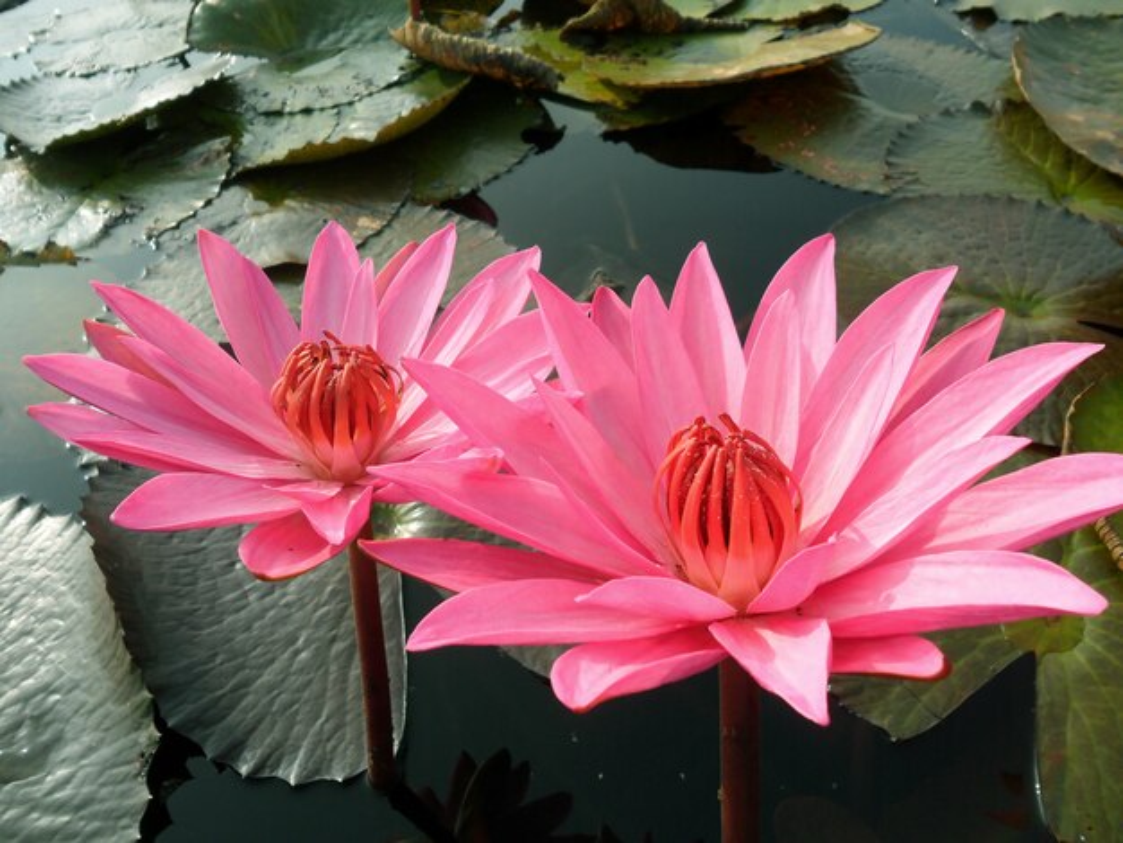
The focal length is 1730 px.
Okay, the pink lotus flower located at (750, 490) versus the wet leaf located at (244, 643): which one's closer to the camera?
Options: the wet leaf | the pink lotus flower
the pink lotus flower
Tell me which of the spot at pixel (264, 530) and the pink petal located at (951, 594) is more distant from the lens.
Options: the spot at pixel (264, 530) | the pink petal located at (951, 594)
the spot at pixel (264, 530)
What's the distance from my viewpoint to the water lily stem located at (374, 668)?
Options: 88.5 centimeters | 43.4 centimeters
43.4 centimeters
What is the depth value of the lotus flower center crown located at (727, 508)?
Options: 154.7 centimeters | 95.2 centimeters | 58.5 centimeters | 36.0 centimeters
36.0 centimeters
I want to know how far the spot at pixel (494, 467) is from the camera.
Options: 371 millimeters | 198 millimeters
371 millimeters
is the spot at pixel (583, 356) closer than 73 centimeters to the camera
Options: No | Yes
Yes
